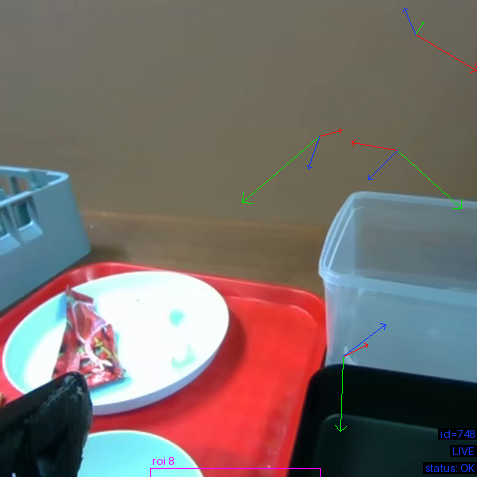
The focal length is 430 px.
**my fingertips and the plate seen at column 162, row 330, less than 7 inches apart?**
No

